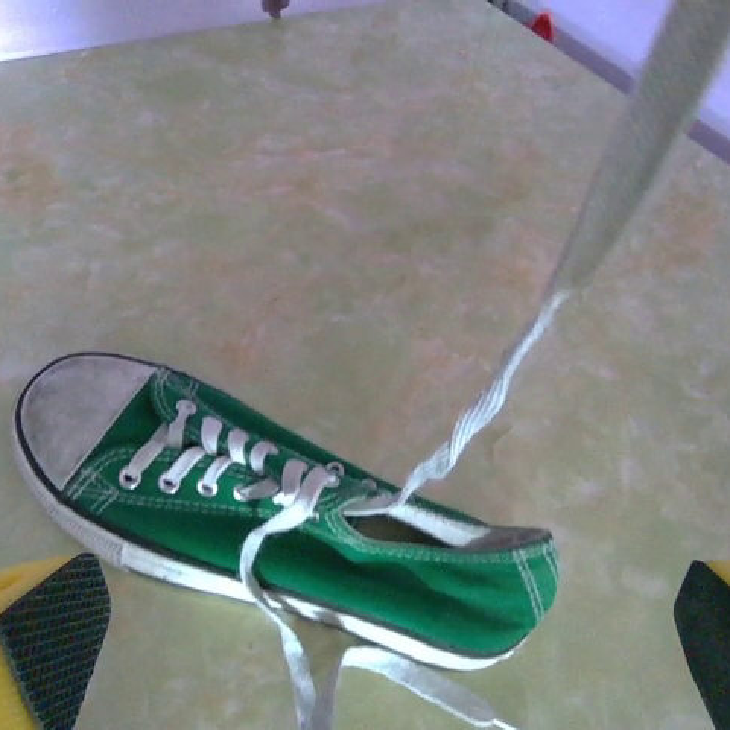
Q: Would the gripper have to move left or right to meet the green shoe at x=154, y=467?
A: I'd say left.
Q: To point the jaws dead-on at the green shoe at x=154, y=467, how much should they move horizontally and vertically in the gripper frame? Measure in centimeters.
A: It's 10.6 centimetres left and 9.6 centimetres down in the gripper's frame.
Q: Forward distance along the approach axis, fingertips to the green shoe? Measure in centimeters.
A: That'd be 13.7 centimetres.
